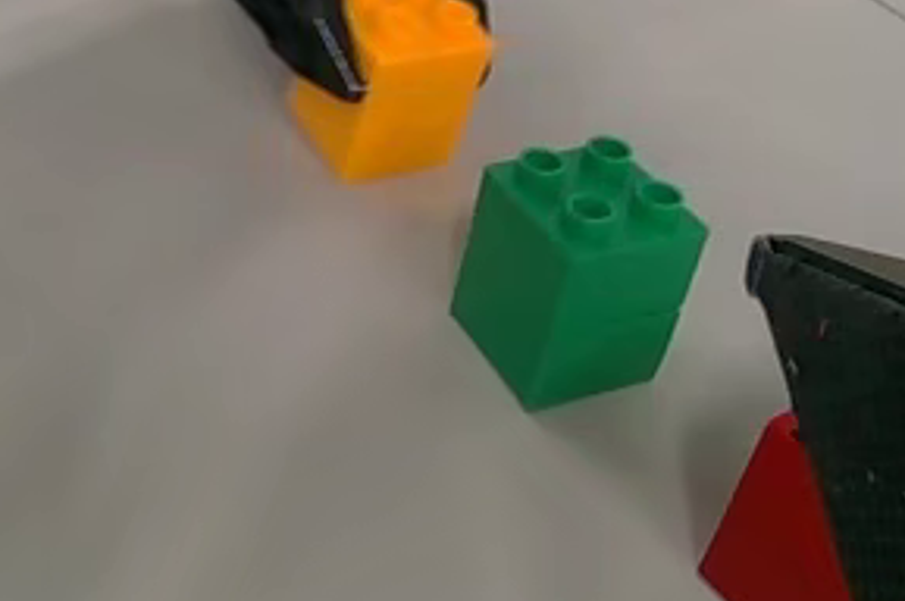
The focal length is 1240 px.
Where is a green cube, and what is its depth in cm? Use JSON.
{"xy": [587, 245], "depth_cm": 22.8}
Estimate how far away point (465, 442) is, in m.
0.232
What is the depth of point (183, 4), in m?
0.356
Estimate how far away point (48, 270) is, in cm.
25.9
